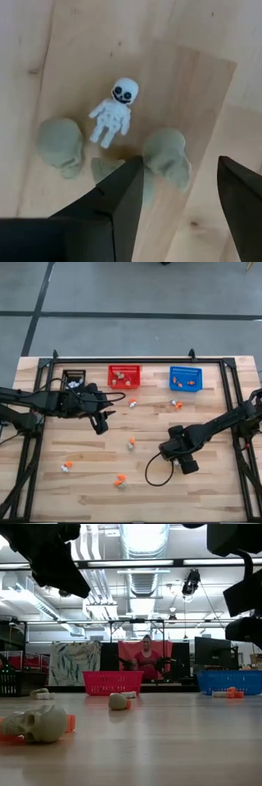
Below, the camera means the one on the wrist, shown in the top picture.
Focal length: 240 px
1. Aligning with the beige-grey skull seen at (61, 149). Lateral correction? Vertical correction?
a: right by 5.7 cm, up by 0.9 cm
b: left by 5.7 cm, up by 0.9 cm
b
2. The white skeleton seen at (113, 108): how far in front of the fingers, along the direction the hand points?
0.8 cm.
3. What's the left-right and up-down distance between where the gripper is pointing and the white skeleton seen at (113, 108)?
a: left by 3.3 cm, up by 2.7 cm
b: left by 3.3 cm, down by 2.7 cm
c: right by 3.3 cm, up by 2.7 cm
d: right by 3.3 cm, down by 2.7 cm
a
